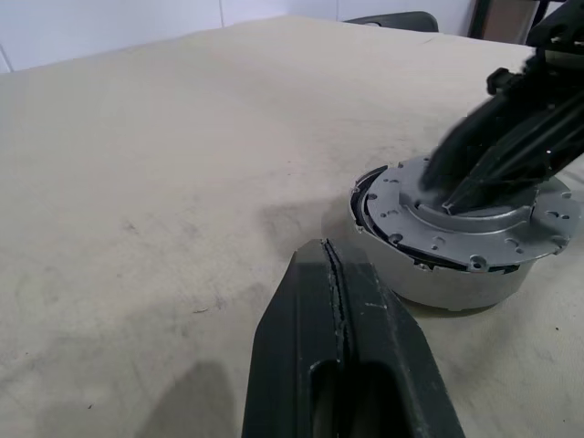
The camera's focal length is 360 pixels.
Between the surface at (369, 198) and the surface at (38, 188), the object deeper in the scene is the surface at (38, 188).
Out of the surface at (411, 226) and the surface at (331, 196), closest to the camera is the surface at (411, 226).
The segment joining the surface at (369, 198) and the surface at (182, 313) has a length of 10.4 centimeters.
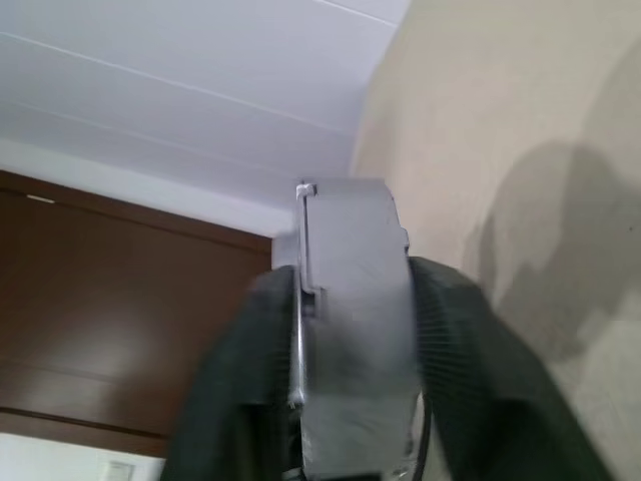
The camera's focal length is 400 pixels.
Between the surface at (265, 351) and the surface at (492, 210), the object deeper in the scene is the surface at (492, 210).
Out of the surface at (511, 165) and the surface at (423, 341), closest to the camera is the surface at (423, 341).
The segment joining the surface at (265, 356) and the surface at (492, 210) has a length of 19.6 centimeters.
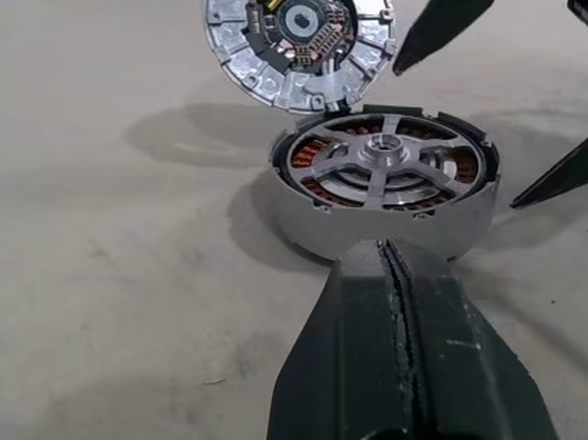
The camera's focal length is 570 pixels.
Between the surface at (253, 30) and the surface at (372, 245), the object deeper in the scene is the surface at (253, 30).
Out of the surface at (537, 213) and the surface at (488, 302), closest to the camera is the surface at (488, 302).
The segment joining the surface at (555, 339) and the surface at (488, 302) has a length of 2.4 centimeters.
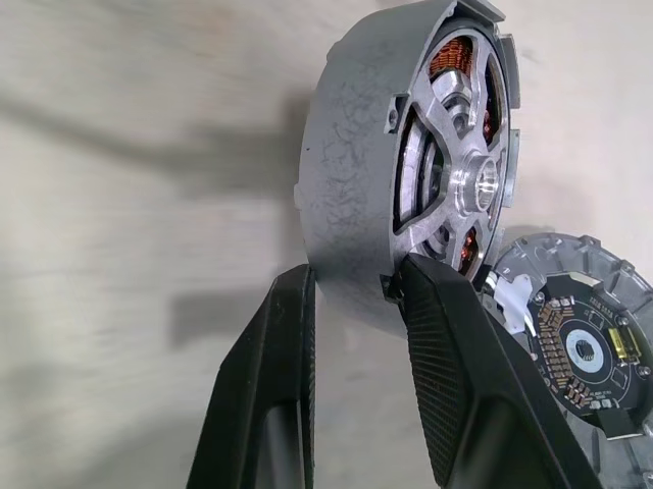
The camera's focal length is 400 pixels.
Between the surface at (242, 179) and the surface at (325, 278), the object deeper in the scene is the surface at (242, 179).
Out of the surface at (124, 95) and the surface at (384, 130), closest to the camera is the surface at (384, 130).
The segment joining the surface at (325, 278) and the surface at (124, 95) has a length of 7.9 centimeters.
